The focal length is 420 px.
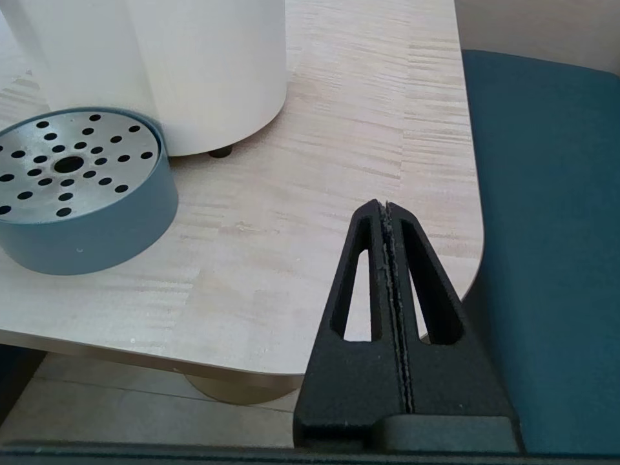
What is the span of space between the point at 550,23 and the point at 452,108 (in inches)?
37.93

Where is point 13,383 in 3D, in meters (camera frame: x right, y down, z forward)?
(-0.676, 0.345, 0.996)

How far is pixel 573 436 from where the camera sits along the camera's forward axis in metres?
0.458

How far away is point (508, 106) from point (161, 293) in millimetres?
929

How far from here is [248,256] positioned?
289 millimetres

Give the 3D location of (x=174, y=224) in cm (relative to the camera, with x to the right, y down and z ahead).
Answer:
(-9.9, -0.6, 31.2)

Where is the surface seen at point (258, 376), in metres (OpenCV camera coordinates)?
(-0.028, 0.081, 0.234)

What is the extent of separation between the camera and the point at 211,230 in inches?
12.08

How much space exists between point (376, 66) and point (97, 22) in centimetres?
30.0

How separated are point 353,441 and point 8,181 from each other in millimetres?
290

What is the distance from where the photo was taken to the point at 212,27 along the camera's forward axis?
0.928 feet

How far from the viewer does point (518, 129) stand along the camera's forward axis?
87.5 centimetres

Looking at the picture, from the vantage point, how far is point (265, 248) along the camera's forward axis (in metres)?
0.293

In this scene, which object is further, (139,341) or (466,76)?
(466,76)

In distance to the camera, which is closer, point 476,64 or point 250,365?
point 250,365

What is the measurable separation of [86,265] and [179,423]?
804 mm

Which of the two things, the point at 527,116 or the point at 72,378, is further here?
the point at 72,378

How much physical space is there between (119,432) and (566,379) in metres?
0.908

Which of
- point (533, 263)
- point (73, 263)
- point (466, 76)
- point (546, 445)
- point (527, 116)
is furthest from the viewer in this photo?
point (466, 76)

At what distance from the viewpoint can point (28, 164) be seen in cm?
28.4

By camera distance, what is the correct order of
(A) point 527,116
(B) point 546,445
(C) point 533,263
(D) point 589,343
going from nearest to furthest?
(B) point 546,445 → (D) point 589,343 → (C) point 533,263 → (A) point 527,116

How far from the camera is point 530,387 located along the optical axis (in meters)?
0.501

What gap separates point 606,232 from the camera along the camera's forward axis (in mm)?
671
